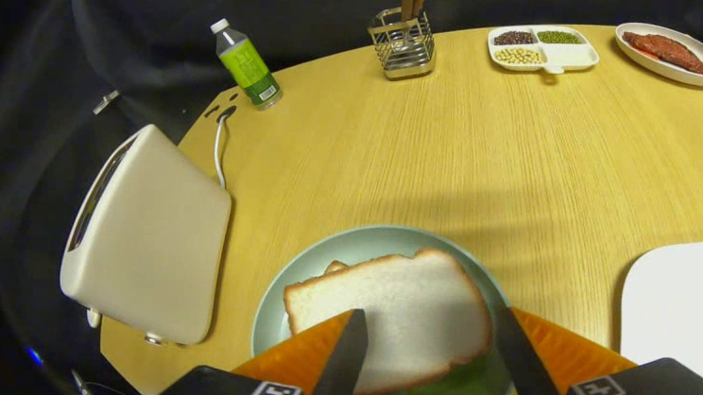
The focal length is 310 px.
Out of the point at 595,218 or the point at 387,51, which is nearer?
the point at 595,218

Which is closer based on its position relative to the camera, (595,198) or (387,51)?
(595,198)

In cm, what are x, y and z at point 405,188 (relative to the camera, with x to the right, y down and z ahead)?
(5.2, -1.0, 29.5)

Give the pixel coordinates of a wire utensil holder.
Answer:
[402,40]

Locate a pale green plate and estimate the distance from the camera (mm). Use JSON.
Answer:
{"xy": [351, 244], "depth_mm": 248}

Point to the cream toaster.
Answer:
(147, 235)

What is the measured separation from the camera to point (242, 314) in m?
0.274

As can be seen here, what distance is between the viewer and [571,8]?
1.266 ft

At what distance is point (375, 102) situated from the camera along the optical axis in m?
0.426

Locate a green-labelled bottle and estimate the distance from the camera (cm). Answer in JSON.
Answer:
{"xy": [247, 64], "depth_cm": 48.5}

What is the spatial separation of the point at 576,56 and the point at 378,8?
403 mm

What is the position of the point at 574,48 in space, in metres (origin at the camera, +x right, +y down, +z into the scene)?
(0.297, -0.251, 0.306)

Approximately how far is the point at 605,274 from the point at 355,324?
0.177 metres

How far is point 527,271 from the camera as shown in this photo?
0.192 meters

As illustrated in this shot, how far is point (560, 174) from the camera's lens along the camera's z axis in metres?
0.230

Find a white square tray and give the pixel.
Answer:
[692,304]

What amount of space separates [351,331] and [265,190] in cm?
28.6

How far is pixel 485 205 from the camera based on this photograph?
0.245m

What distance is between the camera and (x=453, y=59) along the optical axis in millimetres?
436

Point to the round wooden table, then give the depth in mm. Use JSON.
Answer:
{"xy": [503, 144], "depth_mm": 281}

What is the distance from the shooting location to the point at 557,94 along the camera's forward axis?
11.70 inches

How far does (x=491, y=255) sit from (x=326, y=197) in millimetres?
185

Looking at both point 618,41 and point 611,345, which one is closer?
point 611,345
